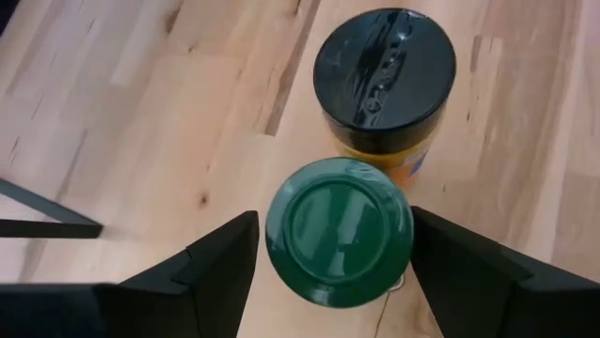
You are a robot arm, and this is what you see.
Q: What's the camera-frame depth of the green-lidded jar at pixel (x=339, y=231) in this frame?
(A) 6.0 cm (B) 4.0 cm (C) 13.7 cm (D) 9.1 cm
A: (D)
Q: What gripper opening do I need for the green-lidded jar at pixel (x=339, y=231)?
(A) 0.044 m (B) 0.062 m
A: (A)
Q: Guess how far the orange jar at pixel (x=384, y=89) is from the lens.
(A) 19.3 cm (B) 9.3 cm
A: (B)
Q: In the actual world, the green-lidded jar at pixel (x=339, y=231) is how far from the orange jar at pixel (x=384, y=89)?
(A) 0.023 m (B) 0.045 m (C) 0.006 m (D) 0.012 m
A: (B)
